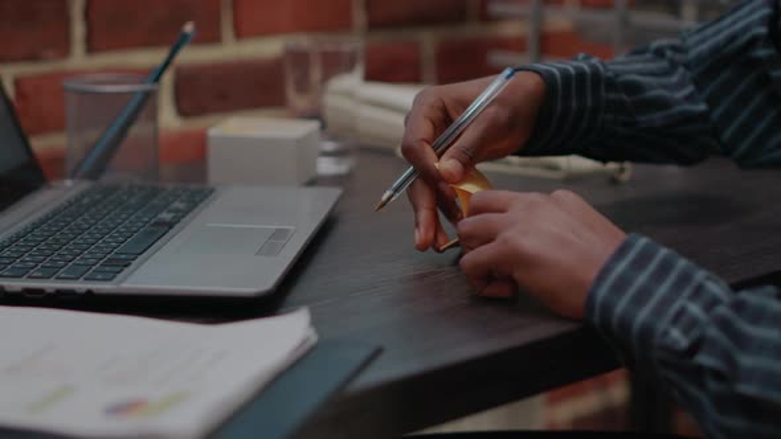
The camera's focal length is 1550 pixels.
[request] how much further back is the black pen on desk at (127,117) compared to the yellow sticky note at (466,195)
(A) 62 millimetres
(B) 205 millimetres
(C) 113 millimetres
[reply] (B)
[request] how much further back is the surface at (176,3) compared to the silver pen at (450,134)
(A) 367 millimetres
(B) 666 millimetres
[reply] (A)
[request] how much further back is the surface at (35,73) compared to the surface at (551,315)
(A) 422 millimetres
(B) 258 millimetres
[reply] (A)
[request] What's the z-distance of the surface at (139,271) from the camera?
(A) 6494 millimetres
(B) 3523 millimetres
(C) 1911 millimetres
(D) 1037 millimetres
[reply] (D)
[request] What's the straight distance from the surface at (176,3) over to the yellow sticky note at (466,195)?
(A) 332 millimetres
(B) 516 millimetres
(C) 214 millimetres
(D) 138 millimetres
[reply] (B)
